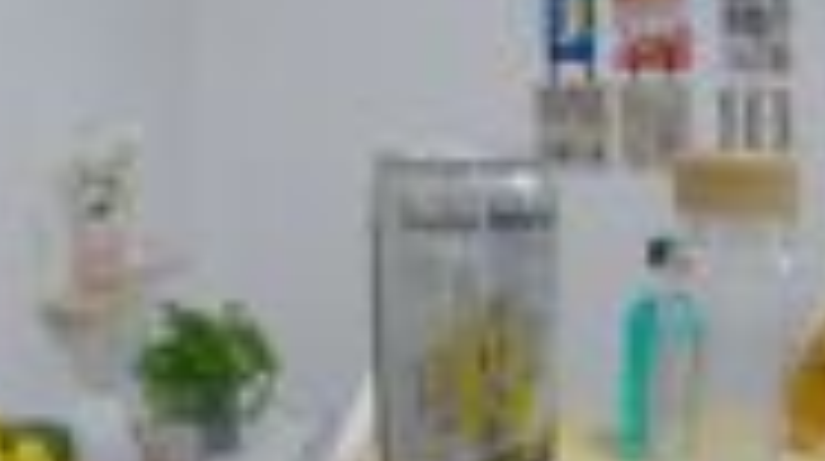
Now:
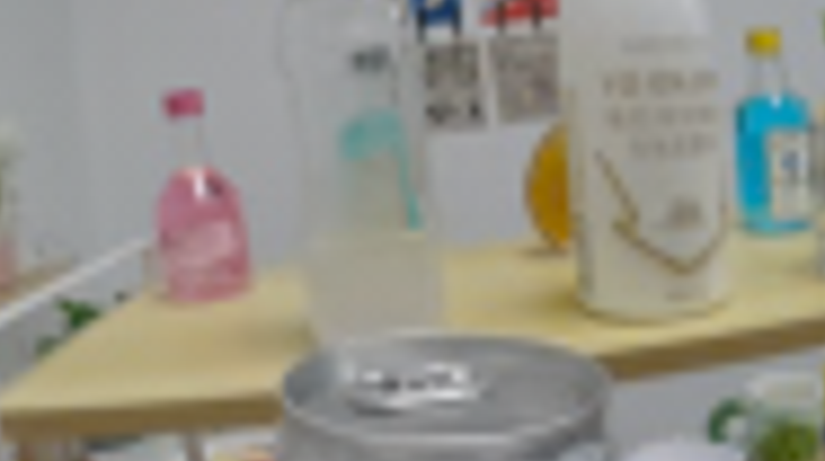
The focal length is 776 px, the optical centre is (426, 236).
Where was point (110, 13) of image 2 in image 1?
[237, 12]
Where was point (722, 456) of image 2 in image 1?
out of view
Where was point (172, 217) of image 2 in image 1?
hidden
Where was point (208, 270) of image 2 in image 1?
hidden
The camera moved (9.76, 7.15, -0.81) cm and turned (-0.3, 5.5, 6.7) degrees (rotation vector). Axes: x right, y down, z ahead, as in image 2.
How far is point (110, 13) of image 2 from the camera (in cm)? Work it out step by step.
In image 1: (237, 12)
Lens distortion: too large to triangulate
Depth ≈ 198.0 cm
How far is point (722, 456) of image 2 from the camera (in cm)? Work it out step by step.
In image 1: out of view, so can't triangulate
Depth ≈ 71.3 cm
